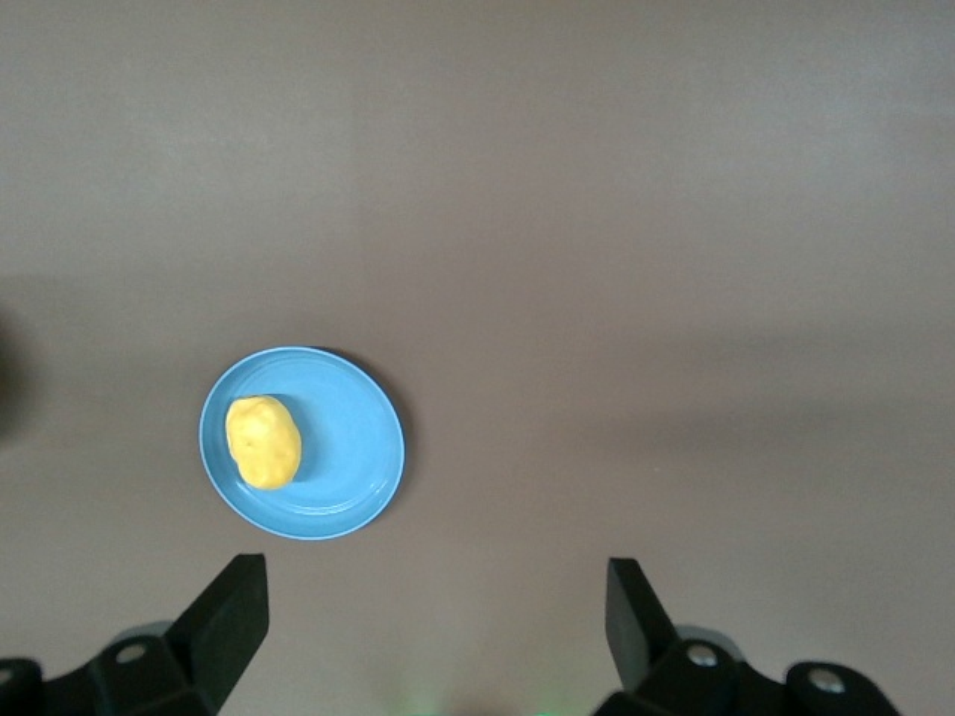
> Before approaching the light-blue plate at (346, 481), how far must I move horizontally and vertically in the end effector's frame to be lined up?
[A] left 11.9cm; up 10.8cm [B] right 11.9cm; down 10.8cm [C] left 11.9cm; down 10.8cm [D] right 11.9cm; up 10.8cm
C
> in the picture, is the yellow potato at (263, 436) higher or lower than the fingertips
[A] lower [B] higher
B
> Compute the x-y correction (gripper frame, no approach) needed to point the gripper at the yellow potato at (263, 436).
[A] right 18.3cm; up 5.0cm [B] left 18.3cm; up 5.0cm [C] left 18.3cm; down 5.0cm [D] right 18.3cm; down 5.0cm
C
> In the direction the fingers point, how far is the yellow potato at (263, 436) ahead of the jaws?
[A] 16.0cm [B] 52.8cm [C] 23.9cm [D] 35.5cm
D
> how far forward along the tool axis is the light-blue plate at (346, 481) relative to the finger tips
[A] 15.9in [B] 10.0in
A
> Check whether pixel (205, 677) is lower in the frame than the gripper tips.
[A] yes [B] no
A
